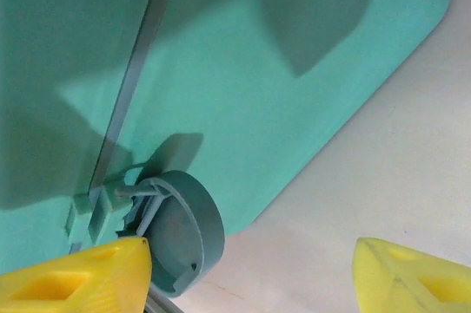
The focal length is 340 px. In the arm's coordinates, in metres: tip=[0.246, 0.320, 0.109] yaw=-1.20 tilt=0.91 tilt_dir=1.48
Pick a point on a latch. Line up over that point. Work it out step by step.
Latch: at (175, 228)
Spot straight below the gripper: (410, 192)
Offset right in the picture ~ -0.025 m
Offset up in the picture ~ 0.002 m
Picture right, in the arm's axes = (cos(yaw), sin(yaw)) = (cos(-1.20), sin(-1.20)) = (0.362, -0.932)
Picture up, in the arm's axes = (-sin(yaw), cos(yaw)) = (0.932, 0.362)
Move = offset right * picture right + offset up * picture up = -0.025 * (0.362, -0.932) + 0.002 * (0.932, 0.362) = (-0.007, 0.024) m
New position = tip + move = (0.246, 0.320) + (-0.007, 0.024) = (0.239, 0.344) m
Length of the move = sqrt((-0.007)**2 + 0.024**2) = 0.025 m
Lined up to begin with (within 0.02 m)? 0.025 >= 0.02, so no
